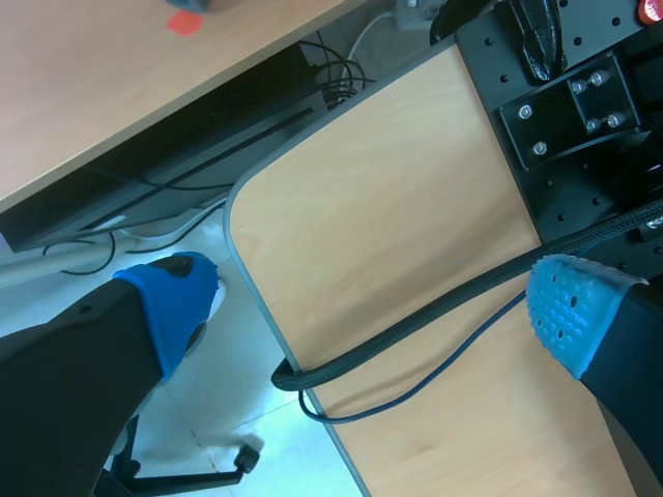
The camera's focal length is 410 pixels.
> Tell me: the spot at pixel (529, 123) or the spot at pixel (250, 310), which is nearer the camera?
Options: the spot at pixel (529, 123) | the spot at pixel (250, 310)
the spot at pixel (529, 123)
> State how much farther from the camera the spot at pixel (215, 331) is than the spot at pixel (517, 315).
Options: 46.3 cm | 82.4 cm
82.4 cm
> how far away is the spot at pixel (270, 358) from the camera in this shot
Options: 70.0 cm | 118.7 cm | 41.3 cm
118.7 cm
